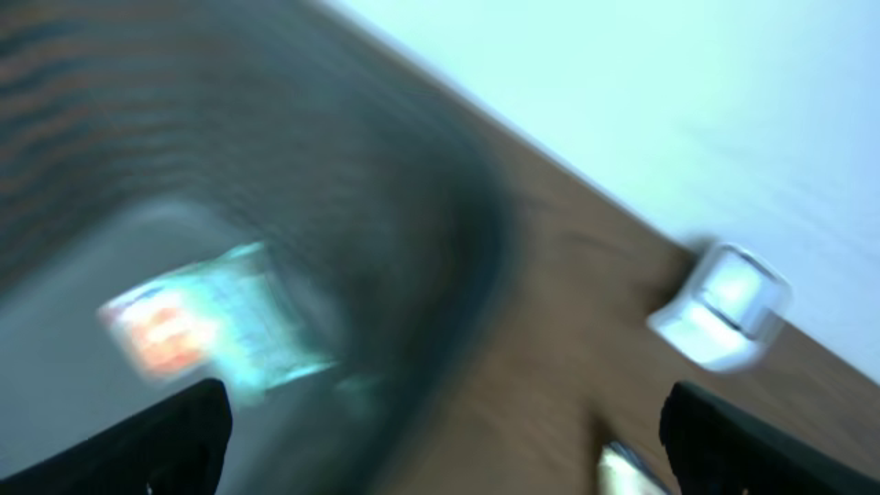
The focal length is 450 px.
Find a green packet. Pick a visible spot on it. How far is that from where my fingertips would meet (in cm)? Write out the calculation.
Where the fingertips would meet: pixel (438, 406), depth ≈ 9.5 cm
Green packet: pixel (209, 316), depth ≈ 37.4 cm
Ahead = object depth - fingertip depth = 37.4 - 9.5 = 27.9 cm
Right of the fingertips ≈ -19.6 cm
Down from the fingertips ≈ 2.4 cm
Distance = sqrt(ahead^2 + right^2 + down^2) = sqrt(27.9^2 + (-19.6)^2 + 2.4^2) = 34.2 cm
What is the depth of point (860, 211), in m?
0.45
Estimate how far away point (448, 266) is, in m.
0.48
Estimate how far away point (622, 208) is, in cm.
59.7
